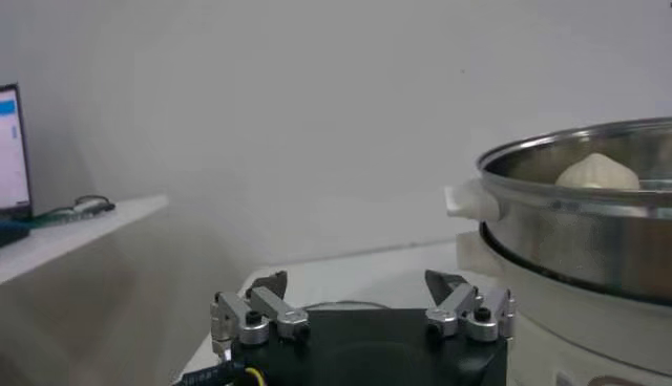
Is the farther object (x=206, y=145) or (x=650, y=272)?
(x=206, y=145)

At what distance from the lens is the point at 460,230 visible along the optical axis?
700 millimetres

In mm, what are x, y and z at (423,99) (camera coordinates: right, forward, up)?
(157, 641, 181)

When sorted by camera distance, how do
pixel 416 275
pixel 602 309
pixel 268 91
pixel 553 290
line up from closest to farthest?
pixel 602 309 < pixel 553 290 < pixel 416 275 < pixel 268 91

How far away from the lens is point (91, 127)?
0.718 meters

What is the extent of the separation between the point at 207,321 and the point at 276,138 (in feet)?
1.530

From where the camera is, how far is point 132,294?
80.8 cm

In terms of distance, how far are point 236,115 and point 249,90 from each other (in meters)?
0.056

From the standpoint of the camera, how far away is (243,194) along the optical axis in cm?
72.2

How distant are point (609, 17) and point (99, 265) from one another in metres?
1.138

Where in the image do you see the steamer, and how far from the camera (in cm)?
[588, 236], 22.9 cm

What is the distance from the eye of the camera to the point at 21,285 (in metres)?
0.830

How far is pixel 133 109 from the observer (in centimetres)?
69.9

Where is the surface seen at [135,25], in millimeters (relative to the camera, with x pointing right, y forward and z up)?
(-392, 658, 329)

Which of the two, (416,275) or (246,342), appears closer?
(246,342)

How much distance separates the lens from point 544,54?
1.971ft

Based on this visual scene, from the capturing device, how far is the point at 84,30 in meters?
0.670

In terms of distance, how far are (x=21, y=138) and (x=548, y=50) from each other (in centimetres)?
96.6
